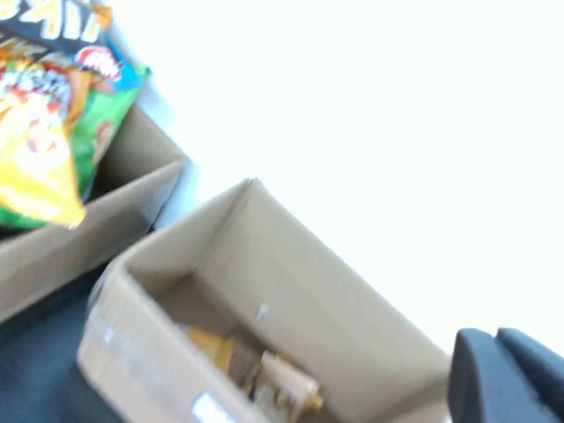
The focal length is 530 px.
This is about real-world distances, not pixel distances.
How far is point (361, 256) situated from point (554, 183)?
0.19m

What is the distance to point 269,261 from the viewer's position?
56.6cm

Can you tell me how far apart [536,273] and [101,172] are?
18.95 inches

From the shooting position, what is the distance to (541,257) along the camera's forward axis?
453 mm

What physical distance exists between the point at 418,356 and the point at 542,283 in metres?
0.13

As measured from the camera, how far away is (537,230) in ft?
1.45

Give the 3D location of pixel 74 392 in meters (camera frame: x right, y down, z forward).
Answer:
(-0.189, 0.156, 0.495)

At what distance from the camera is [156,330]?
0.39m

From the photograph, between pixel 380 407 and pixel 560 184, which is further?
pixel 380 407

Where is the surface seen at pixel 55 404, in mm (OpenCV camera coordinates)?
(-201, 162, 482)

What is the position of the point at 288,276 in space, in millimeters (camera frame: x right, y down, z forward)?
(9, 56, 561)

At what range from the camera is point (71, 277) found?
0.54 m

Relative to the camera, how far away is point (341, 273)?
1.714 feet

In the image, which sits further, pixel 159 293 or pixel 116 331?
pixel 159 293

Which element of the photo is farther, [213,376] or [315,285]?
[315,285]

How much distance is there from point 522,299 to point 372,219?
0.15m

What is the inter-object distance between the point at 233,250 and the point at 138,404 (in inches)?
7.73

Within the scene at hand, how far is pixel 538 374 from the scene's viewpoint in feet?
0.31

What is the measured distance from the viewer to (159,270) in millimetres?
505

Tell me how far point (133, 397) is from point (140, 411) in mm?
13

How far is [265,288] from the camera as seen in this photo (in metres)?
0.59
